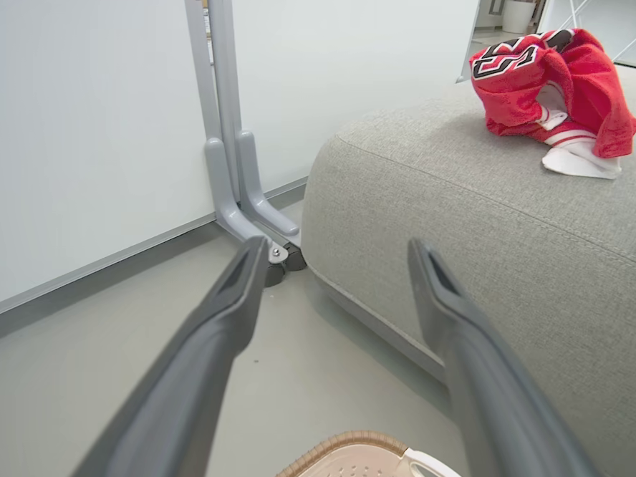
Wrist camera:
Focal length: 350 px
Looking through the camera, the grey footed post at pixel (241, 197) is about 76.7 cm away.
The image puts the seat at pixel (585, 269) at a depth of 29.5 cm.
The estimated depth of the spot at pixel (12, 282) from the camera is 53.3 cm.
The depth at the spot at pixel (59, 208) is 53.4 cm.
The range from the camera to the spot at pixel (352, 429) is 48.4 cm.
